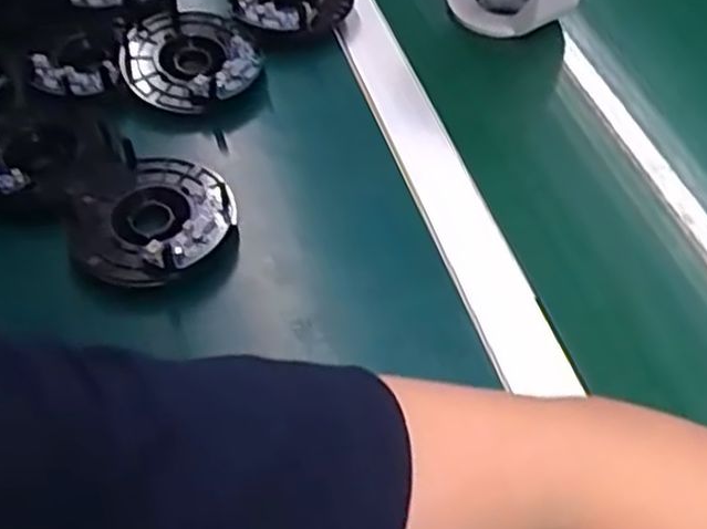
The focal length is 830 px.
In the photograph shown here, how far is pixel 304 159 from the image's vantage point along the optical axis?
0.662m

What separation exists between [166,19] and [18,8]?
0.128 meters

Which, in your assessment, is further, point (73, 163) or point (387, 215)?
point (387, 215)

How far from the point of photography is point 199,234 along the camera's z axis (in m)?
0.496

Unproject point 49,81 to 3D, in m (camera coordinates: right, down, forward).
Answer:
(-0.218, -0.131, 0.586)

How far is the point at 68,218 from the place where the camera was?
51.2 centimetres

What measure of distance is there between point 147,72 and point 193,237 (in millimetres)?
177

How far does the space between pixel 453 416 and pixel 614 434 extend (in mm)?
46

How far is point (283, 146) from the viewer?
62.2 centimetres

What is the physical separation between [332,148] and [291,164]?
4.5 cm

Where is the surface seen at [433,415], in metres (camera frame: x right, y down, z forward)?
(0.023, 0.044, 0.243)

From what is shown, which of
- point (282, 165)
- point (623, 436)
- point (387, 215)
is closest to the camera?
point (623, 436)

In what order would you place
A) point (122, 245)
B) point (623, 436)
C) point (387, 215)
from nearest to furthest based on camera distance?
point (623, 436), point (122, 245), point (387, 215)

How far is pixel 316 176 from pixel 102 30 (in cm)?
20.1

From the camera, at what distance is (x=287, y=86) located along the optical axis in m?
0.634

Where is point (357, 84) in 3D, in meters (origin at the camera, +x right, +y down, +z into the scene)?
(0.004, -0.145, 0.664)

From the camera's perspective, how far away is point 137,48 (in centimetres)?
61.1

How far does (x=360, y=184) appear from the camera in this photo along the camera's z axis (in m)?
0.690

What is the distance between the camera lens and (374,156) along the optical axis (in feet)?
2.229

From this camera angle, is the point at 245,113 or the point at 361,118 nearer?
the point at 245,113

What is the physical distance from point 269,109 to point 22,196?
0.186 meters

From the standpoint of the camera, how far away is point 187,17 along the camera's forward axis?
0.632m

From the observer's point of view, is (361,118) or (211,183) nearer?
(211,183)
